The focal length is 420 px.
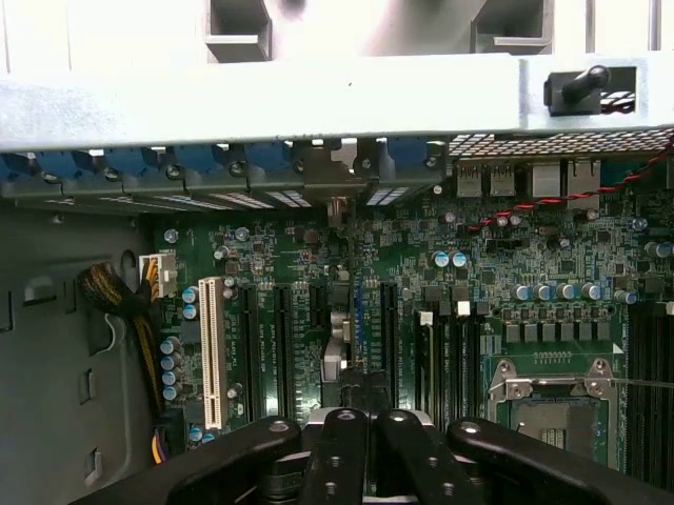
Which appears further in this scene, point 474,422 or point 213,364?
point 213,364

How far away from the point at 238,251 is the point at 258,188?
111 millimetres

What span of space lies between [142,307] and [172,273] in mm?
42

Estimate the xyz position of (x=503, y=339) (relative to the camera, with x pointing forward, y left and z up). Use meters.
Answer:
(0.238, -0.097, -0.047)

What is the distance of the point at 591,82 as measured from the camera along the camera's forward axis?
8.1cm

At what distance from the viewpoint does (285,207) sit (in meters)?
0.233

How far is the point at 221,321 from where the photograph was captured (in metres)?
0.238

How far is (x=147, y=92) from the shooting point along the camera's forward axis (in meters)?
0.089

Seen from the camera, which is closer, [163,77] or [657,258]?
[163,77]

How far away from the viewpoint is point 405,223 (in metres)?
0.237

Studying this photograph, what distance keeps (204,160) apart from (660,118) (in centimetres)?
11.3

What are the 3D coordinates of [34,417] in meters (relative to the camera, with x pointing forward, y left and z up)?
(0.155, 0.114, -0.060)

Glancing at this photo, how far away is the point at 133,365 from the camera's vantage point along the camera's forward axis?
22.6 centimetres

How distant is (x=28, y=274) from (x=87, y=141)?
0.093 meters

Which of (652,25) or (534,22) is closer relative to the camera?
(534,22)

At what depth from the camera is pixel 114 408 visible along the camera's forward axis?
0.681 feet

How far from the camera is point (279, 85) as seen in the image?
8.8cm

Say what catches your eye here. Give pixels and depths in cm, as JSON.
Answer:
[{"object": "green motherboard", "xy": [506, 264], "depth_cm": 23.7}]
